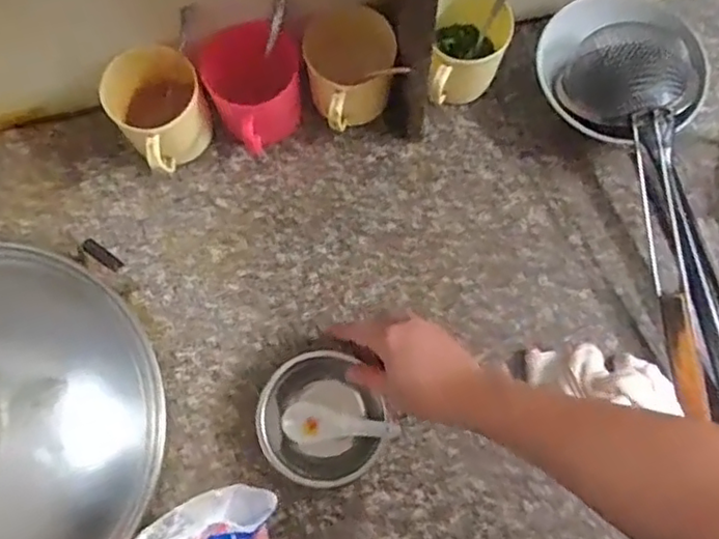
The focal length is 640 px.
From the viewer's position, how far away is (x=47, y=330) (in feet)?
2.039

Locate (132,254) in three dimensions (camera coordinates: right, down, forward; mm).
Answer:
(-249, -17, 701)

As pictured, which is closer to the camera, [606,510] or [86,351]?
[606,510]

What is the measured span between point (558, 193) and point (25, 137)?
0.611m

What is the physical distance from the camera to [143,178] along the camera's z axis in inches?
28.39

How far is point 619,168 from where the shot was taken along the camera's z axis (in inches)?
28.22

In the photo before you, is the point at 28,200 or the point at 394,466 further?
the point at 28,200

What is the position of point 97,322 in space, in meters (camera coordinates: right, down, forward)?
(-0.265, 0.054, 0.645)

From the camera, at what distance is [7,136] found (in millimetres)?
734

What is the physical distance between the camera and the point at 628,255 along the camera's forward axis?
69.7cm

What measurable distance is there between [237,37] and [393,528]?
1.708 ft

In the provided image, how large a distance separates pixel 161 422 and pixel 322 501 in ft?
0.584

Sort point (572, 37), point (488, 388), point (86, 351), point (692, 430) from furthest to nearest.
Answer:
point (572, 37) → point (86, 351) → point (488, 388) → point (692, 430)

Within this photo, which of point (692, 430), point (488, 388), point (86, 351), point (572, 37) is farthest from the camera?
point (572, 37)

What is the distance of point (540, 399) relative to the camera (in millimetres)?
486

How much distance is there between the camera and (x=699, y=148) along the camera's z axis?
72.6 centimetres

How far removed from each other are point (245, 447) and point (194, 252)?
216mm

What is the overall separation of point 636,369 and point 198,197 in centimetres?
49.1

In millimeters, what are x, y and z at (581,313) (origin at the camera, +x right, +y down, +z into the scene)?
(238, 47, 685)

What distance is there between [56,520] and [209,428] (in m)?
0.162

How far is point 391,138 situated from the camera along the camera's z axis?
2.410 feet

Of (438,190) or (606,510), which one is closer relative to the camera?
(606,510)

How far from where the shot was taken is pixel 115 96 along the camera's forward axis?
2.132 ft
